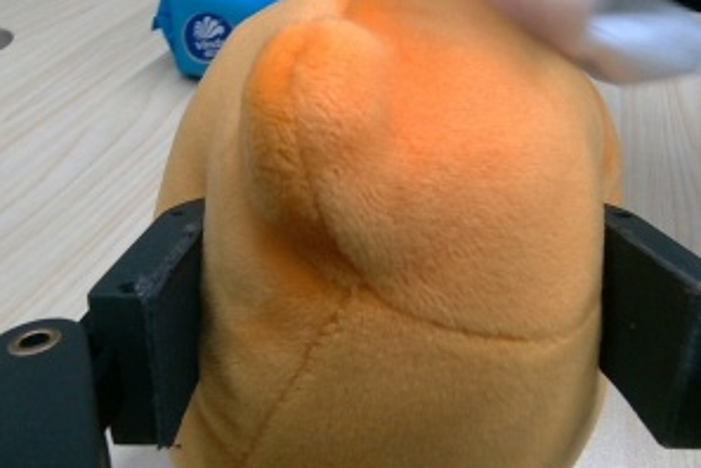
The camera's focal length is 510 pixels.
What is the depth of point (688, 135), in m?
0.277
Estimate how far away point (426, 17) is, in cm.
7.0
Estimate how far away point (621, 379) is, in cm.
8.0
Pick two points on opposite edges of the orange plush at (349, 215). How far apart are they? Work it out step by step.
Physical size ≈ 5.7 cm
Endpoints: (206, 215), (600, 215)
Apparent size = 600 - 206 = 394 px
